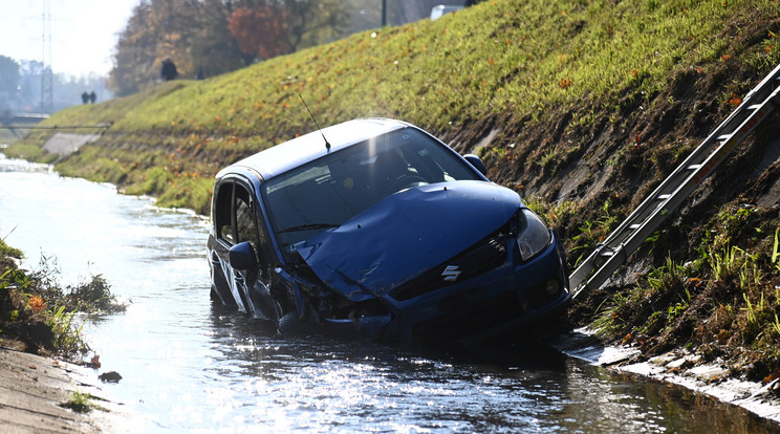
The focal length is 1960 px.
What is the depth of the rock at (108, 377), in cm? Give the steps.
Endpoints: (98, 376), (122, 376)
Actual size ≈ 16.1 cm
Size in the image = 122 − 98 = 24 px
Depth = focal length × actual size / size in the image = 1960 × 16.1 / 24 = 1314.8 cm
